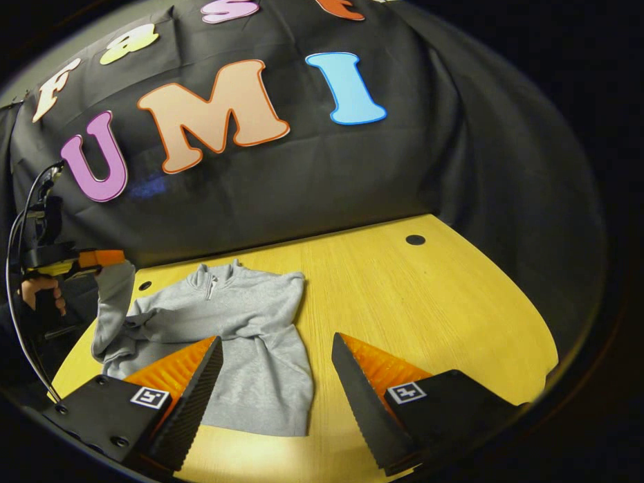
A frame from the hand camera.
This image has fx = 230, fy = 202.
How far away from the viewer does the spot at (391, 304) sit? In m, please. 0.401
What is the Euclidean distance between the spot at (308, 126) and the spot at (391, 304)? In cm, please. 53.7
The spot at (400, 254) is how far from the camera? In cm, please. 54.8
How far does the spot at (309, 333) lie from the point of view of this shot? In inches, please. 14.4
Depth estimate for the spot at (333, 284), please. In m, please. 0.490
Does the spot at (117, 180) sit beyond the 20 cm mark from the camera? yes
